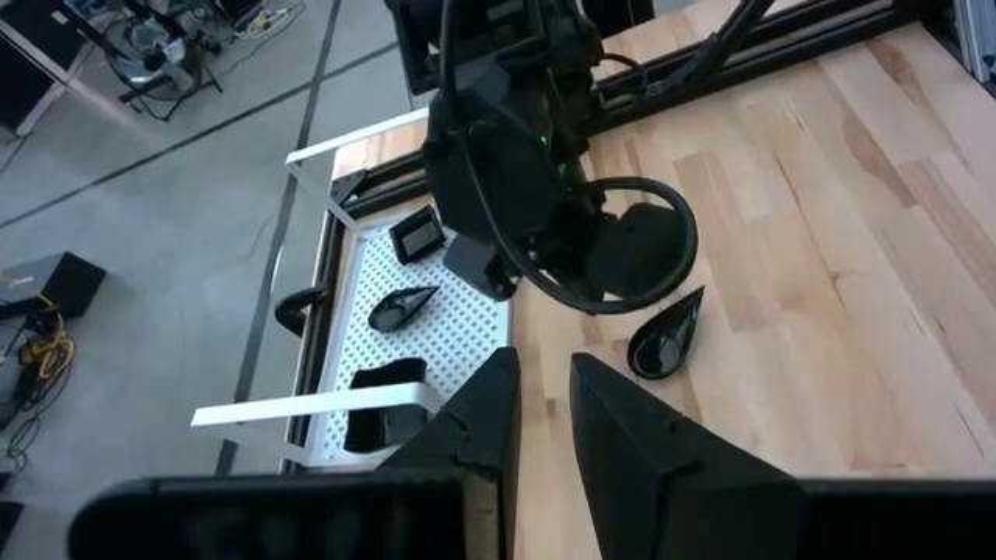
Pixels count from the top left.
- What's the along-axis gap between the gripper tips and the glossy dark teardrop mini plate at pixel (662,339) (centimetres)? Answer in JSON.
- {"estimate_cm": 30.8}
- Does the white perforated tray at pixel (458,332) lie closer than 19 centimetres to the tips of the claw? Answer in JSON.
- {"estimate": false}
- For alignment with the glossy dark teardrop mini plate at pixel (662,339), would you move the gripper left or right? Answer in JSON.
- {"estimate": "right"}
